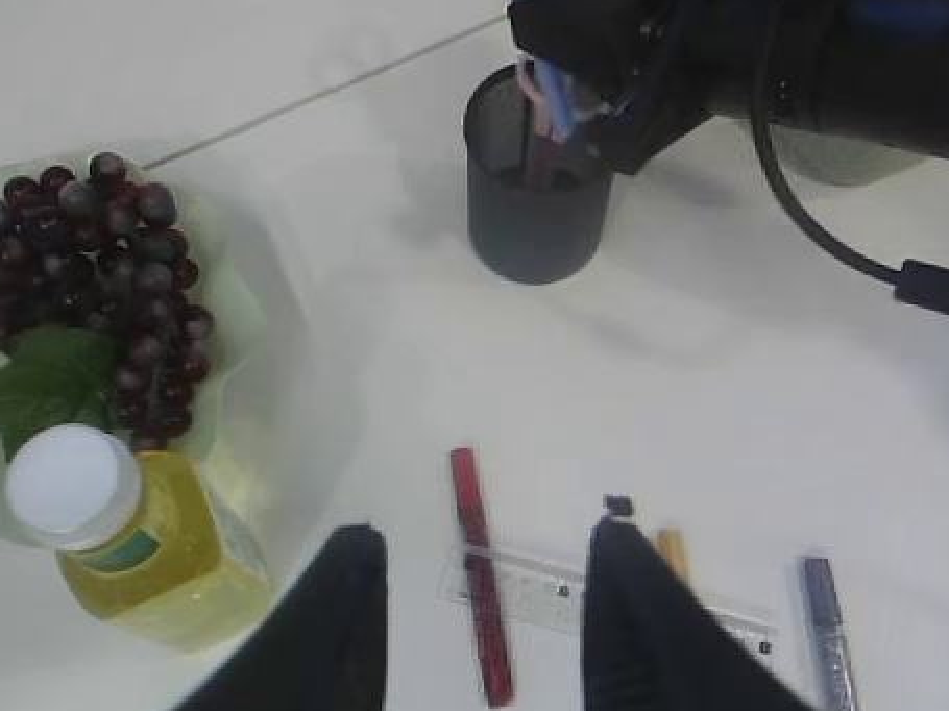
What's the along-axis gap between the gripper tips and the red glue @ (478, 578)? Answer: Approximately 341 mm
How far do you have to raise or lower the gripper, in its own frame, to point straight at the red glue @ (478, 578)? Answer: Down 236 mm
